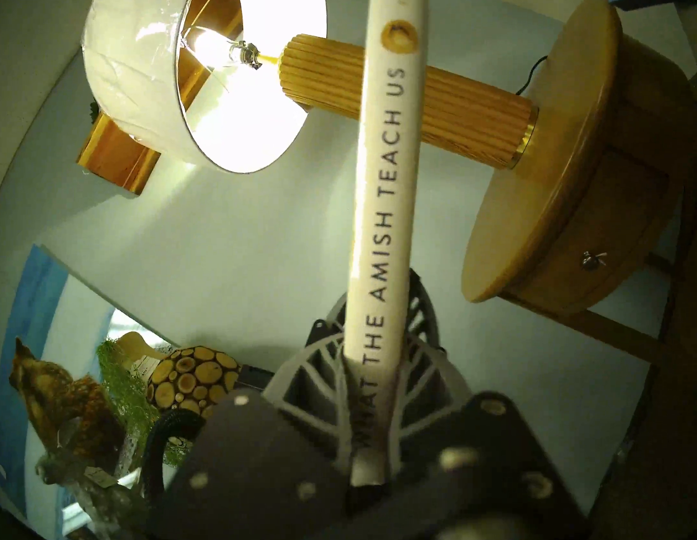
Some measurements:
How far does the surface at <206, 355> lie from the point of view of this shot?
It's roughly 66.6 cm from the lens.
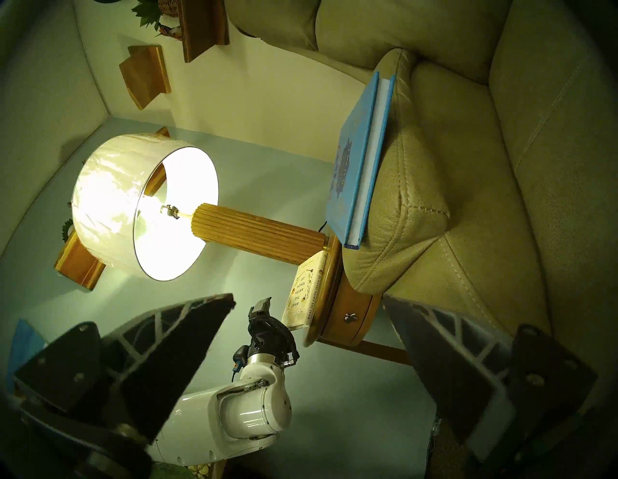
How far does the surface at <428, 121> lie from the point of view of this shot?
It's roughly 25.9 cm from the lens.
